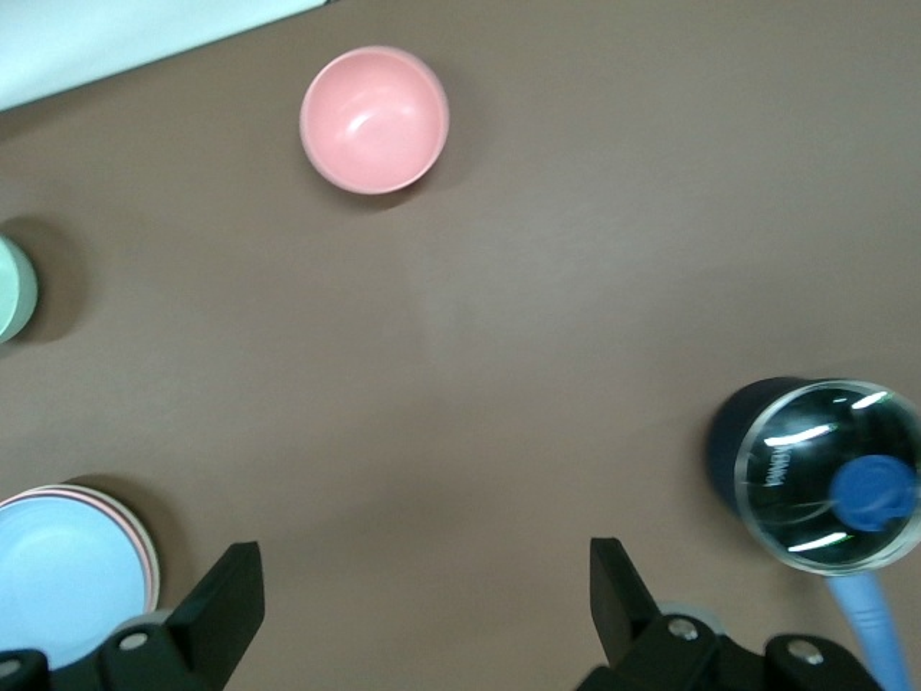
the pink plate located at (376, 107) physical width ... 144 mm
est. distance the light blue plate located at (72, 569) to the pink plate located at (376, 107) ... 563 mm
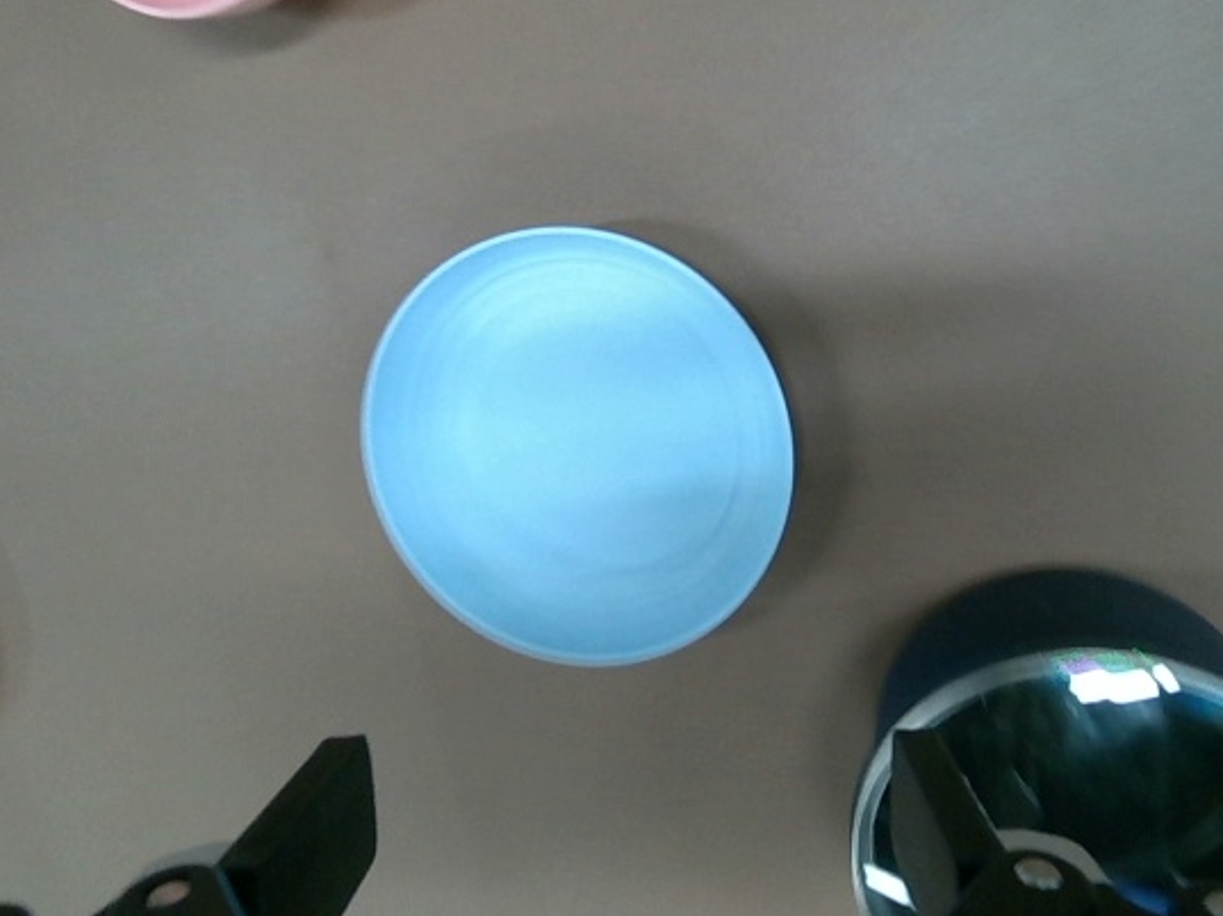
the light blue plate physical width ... 199 mm
